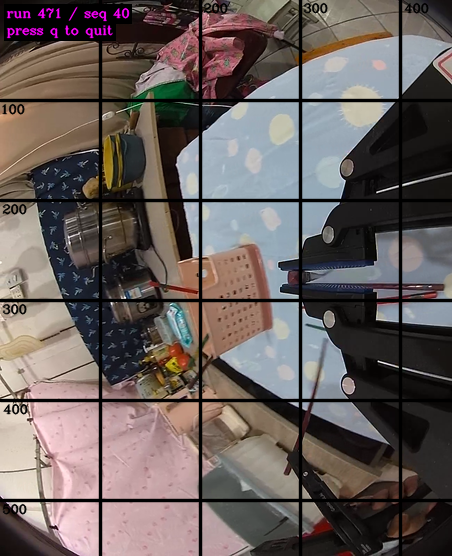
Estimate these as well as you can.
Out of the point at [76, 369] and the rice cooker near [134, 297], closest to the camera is the rice cooker near [134, 297].
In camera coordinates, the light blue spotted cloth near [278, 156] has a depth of 303 mm.
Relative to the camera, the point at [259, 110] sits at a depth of 291 mm.
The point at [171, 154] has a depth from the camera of 748 mm.
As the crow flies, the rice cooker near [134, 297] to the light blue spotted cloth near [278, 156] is 885 mm.
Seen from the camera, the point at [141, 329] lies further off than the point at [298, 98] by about 1078 mm.
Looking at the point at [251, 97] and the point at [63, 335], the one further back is the point at [63, 335].
